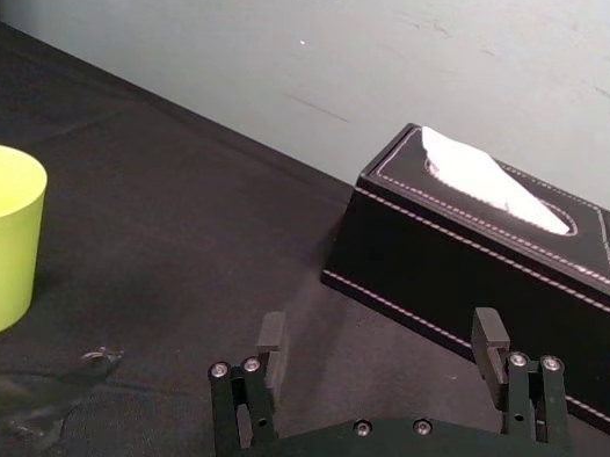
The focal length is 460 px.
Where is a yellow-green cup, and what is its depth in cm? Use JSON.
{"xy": [0, 238], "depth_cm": 19.7}
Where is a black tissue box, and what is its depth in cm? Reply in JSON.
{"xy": [485, 238], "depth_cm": 27.3}
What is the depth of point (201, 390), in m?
0.240
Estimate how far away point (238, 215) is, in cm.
37.3
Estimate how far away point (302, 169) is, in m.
0.463
